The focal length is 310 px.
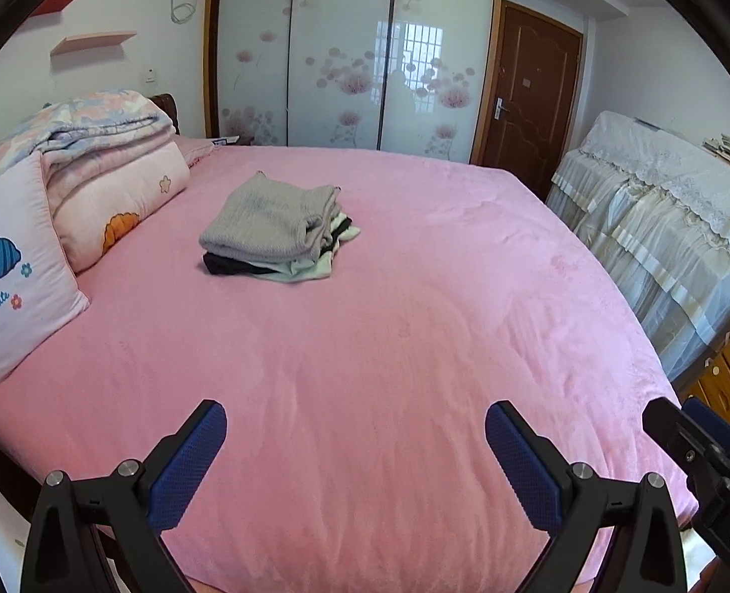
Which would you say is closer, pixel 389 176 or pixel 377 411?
pixel 377 411

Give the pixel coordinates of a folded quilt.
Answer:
(103, 142)

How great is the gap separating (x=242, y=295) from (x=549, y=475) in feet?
1.81

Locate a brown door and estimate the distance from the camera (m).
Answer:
(529, 91), 2.108 m

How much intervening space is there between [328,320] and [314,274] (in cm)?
11.6

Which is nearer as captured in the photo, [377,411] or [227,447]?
[227,447]

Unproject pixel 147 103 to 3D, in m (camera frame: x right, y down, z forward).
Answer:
(-0.721, -0.679, 0.695)

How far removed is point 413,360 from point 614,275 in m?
1.29

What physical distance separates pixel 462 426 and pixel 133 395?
0.47 metres

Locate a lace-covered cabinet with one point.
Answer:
(665, 212)

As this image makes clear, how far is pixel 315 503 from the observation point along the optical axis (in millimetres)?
277

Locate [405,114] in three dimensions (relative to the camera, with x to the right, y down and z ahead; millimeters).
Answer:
(304, -1318, 1933)

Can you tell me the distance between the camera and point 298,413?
1.197 ft

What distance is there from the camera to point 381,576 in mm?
217

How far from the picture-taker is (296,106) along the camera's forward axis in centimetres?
194.6

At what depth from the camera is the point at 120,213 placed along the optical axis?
63.7cm

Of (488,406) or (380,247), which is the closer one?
(488,406)

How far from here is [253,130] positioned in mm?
2083

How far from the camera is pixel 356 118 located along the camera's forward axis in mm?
1987

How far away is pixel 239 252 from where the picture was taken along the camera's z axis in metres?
0.56

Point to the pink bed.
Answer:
[379, 377]
